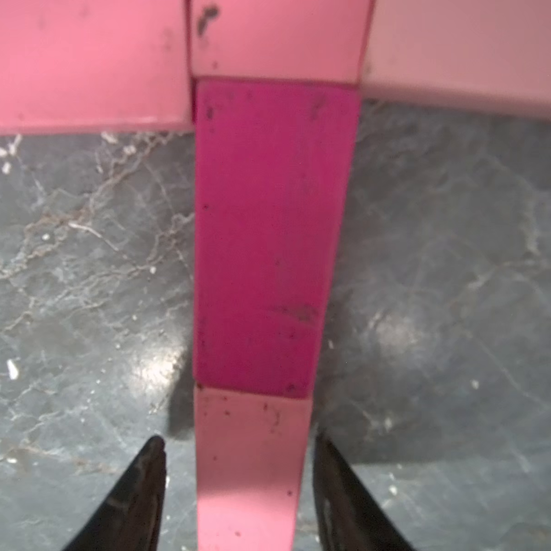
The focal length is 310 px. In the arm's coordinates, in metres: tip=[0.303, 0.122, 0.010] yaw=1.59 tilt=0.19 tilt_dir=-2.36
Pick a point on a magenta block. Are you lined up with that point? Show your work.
Magenta block: at (268, 238)
Spot straight below the gripper: (245, 452)
Gap right in the image: about 0.006 m
Gap up in the image: about 0.066 m
Image right, in the arm's axes = (cos(yaw), sin(yaw)) = (cos(1.59), sin(1.59)) = (-0.019, 1.000)
Image up, in the arm's axes = (-sin(yaw), cos(yaw)) = (-1.000, -0.019)
Move = gap right * image right + gap up * image up = 0.006 * (-0.019, 1.000) + 0.066 * (-1.000, -0.019) = (-0.066, 0.005) m
Goal = tip + move = (0.303, 0.122) + (-0.066, 0.005) = (0.237, 0.127) m
Length of the move = sqrt((-0.066)^2 + 0.005^2) = 0.066 m
Lined up (within 0.02 m)? 0.066 >= 0.02, so no
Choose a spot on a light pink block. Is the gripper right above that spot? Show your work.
Light pink block: at (248, 467)
Spot straight below the gripper: (245, 452)
Gap right in the image: about 0.002 m
Gap up in the image: about 0.008 m (measured parallel to the ground, though from here the point appears below the landing spot)
Image right, in the arm's axes = (cos(yaw), sin(yaw)) = (cos(1.59), sin(1.59)) = (-0.019, 1.000)
Image up, in the arm's axes = (-sin(yaw), cos(yaw)) = (-1.000, -0.019)
Move = gap right * image right + gap up * image up = 0.002 * (-0.019, 1.000) + 0.008 * (-1.000, -0.019) = (-0.008, 0.002) m
Goal = tip + move = (0.303, 0.122) + (-0.008, 0.002) = (0.295, 0.124) m
Length of the move = sqrt((-0.008)^2 + 0.002^2) = 0.008 m
Lined up (within 0.02 m)? 0.008 < 0.02, so yes
